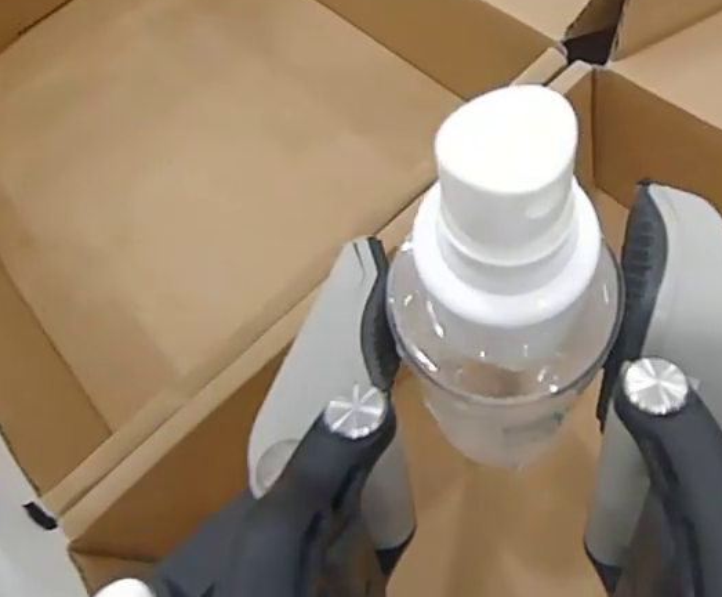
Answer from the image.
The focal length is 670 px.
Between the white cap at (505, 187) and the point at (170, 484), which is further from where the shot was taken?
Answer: point at (170, 484)
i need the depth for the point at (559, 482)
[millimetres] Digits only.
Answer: 219
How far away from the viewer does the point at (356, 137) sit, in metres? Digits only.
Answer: 0.310
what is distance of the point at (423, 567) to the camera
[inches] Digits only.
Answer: 8.8
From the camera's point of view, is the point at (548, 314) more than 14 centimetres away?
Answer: No
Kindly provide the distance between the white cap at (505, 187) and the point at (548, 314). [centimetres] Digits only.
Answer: 2.1
